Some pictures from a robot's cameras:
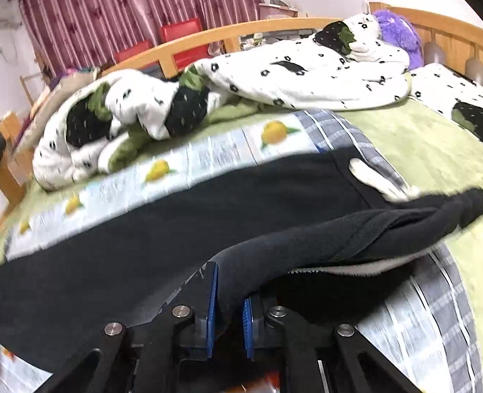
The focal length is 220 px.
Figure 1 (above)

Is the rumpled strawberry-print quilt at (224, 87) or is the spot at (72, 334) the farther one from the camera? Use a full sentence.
Between the rumpled strawberry-print quilt at (224, 87) and the spot at (72, 334), the greater distance from the camera belongs to the rumpled strawberry-print quilt at (224, 87).
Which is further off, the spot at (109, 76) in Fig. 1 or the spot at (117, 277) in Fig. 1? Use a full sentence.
Between the spot at (109, 76) in Fig. 1 and the spot at (117, 277) in Fig. 1, the greater distance from the camera belongs to the spot at (109, 76) in Fig. 1.
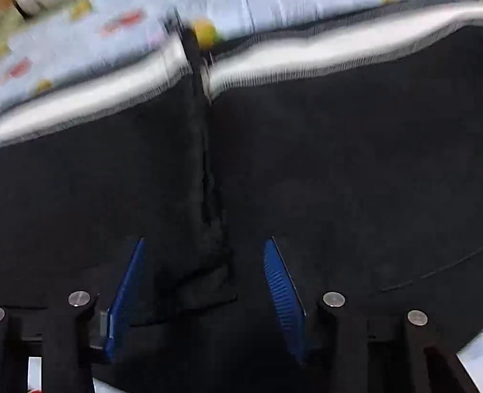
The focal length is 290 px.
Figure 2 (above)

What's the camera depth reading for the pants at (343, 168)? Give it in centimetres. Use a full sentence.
The range from the camera to the pants at (343, 168) is 16.8 centimetres.
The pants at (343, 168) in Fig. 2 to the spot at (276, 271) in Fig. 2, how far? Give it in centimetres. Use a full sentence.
Measured in 3D, the distance from the pants at (343, 168) in Fig. 2 to the spot at (276, 271) in Fig. 2 is 9.0 centimetres.
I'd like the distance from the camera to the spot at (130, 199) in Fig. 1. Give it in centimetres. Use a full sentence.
The range from the camera to the spot at (130, 199) in Fig. 1 is 38.1 centimetres.
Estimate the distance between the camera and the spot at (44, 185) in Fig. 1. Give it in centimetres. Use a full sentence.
Relative to the camera, the spot at (44, 185) in Fig. 1 sits at a depth of 51.8 centimetres.
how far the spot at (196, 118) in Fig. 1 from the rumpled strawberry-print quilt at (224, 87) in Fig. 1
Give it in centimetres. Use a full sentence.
The real-world distance between the spot at (196, 118) in Fig. 1 and the rumpled strawberry-print quilt at (224, 87) in Fig. 1 is approximately 11.8 centimetres.
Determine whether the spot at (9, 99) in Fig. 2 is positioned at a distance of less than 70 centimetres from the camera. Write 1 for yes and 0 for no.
1
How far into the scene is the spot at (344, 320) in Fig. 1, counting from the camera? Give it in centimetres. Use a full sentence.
Measured from the camera, the spot at (344, 320) in Fig. 1 is 16.0 centimetres away.
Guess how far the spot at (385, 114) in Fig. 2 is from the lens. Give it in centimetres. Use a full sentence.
The spot at (385, 114) in Fig. 2 lies at roughly 17.1 centimetres from the camera.
